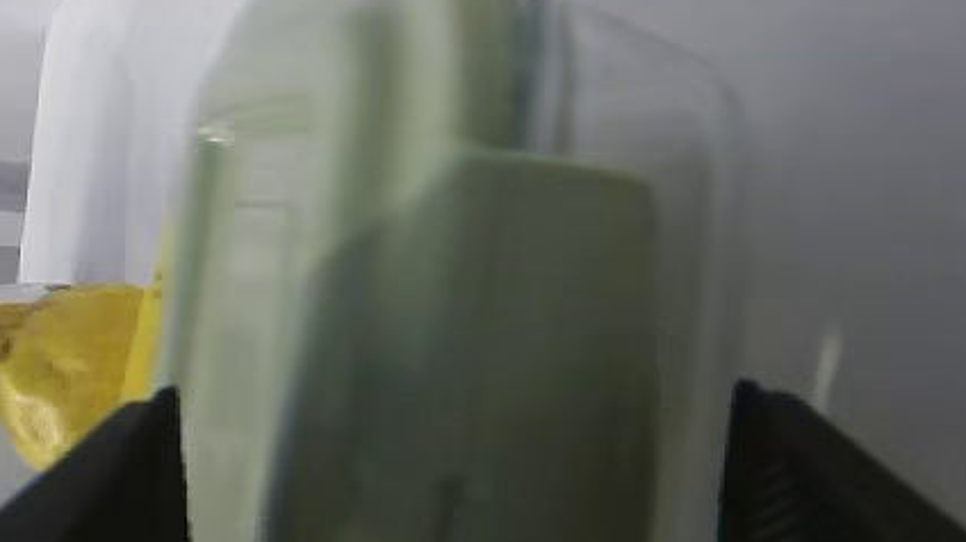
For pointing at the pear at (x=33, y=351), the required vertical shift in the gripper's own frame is down.
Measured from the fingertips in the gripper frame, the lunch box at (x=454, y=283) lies 0 centimetres to the right, 2 centimetres up and 0 centimetres forward.
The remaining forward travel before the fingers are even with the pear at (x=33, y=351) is 22 centimetres.
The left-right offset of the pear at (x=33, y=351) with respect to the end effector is 13 centimetres to the left.
